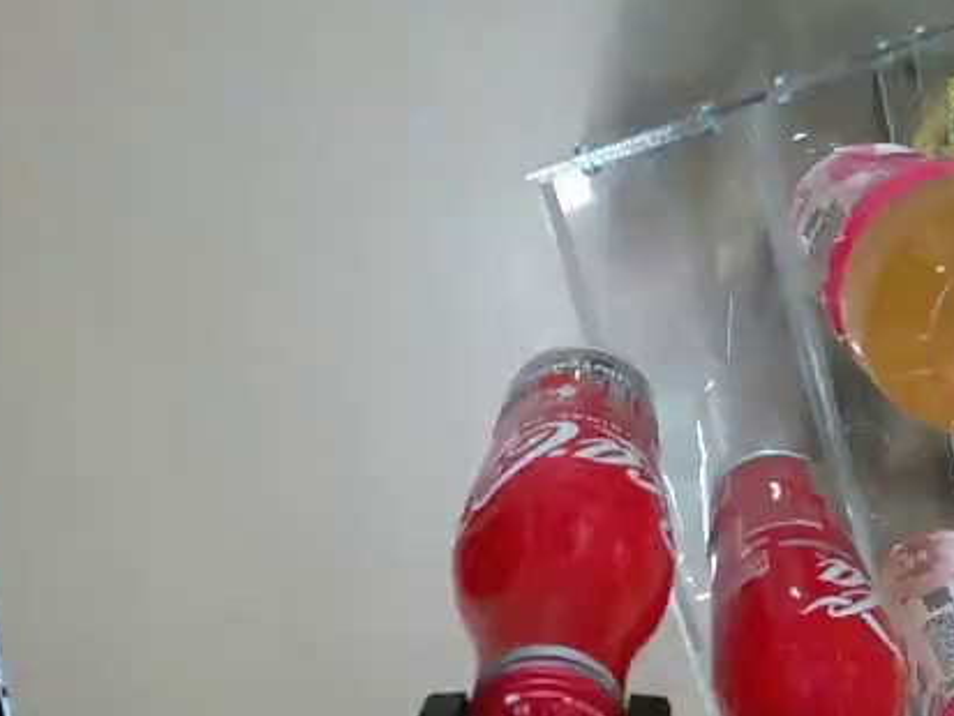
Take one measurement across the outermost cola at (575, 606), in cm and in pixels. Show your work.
Actual span ≈ 4.3 cm
Edge pixels: (458, 606), (666, 606)
Span in pixels = 666 − 458 = 208 px
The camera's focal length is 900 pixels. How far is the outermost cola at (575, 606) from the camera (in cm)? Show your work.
Distance = focal length × actual span / span in pixels = 900 × 4.3 / 208 = 18.6 cm
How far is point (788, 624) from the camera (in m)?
0.235
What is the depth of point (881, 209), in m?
0.233
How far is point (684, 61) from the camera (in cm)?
43.3
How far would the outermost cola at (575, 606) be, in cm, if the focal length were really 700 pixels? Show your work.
Distance = focal length × actual span / span in pixels = 700 × 4.3 / 208 = 14.5 cm
